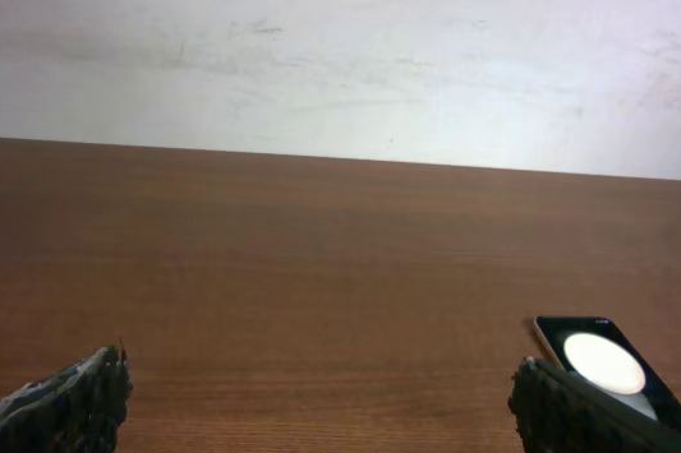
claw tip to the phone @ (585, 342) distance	322 mm
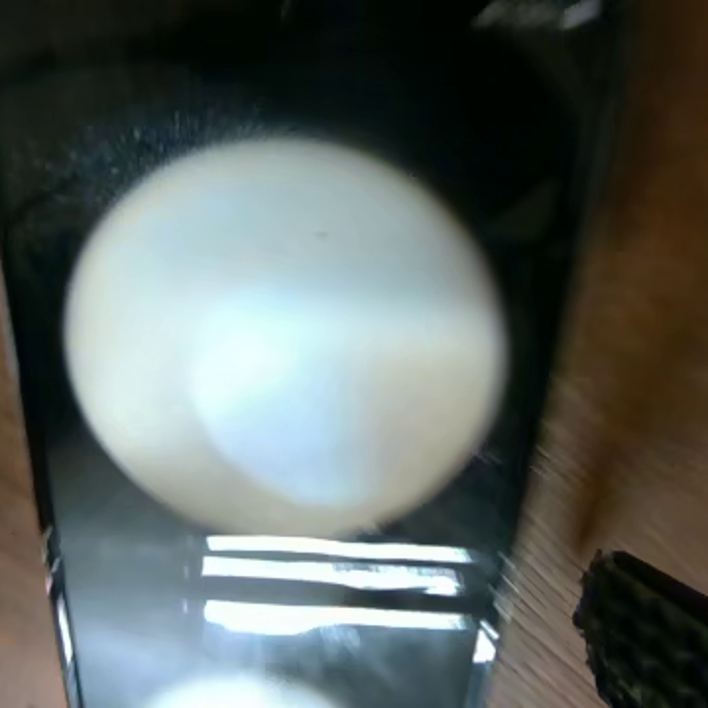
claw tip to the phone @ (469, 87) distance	71 mm
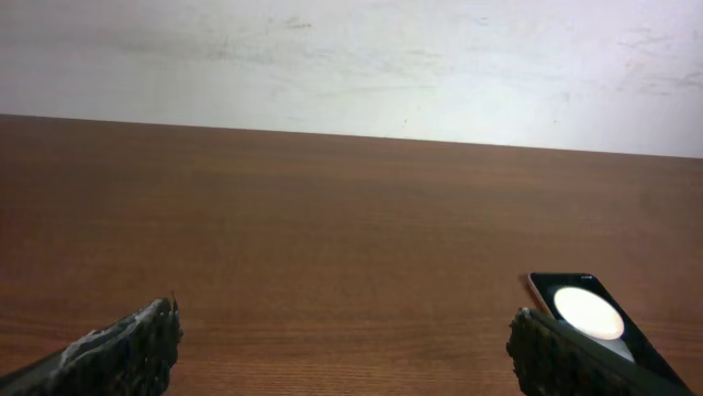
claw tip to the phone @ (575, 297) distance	321 mm
